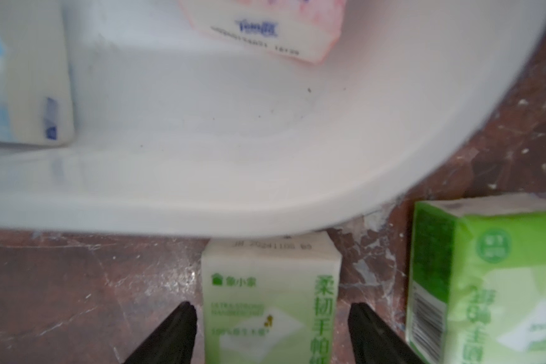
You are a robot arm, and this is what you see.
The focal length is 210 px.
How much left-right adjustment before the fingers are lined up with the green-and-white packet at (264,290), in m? left by 0.003
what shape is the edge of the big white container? it's curved, with a rounded corner on the right.
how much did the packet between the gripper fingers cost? i can't tell what it cost from a photo.
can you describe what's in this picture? a close-up of small printed packets, some in a white container and others on a reddish-brown marbled surface, with dark gripper fingertips at the bottom edge.
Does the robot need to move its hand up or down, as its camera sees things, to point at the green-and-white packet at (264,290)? up
